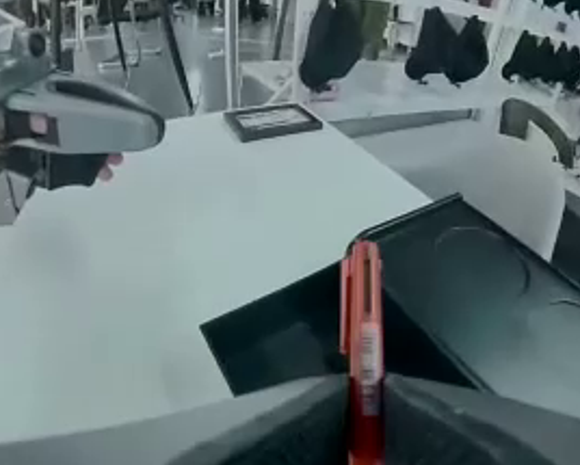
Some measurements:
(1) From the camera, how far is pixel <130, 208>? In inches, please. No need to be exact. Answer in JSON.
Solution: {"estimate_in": 16}
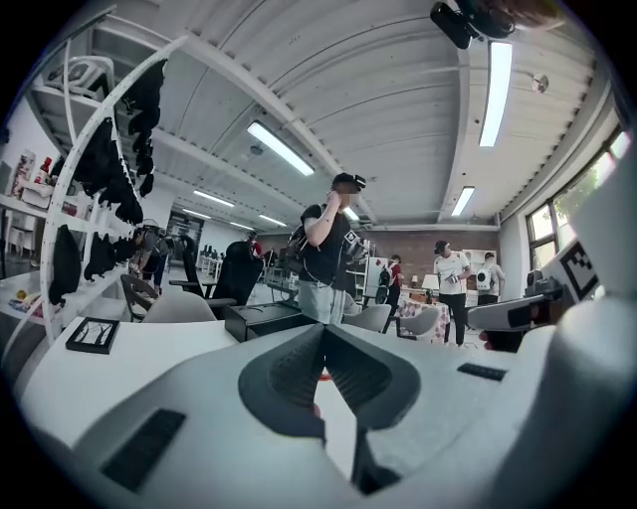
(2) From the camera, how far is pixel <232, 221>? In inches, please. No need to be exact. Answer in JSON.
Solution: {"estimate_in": 174}
